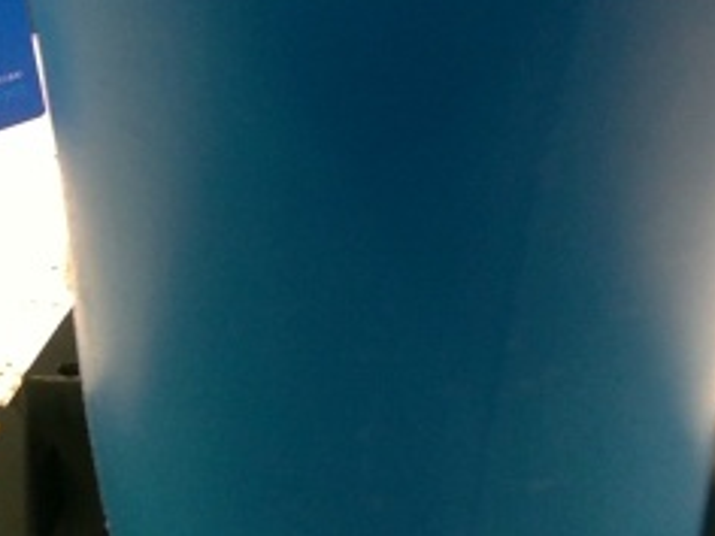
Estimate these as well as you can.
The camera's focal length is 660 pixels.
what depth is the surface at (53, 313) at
20.8 centimetres
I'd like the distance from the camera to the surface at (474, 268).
4.7 centimetres
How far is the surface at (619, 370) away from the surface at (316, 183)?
2.7 centimetres
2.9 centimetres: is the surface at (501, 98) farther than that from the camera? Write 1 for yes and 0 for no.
1
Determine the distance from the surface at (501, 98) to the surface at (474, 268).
1.1 centimetres
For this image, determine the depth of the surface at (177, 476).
5.8 centimetres
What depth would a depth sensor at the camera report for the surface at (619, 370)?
5.3 centimetres
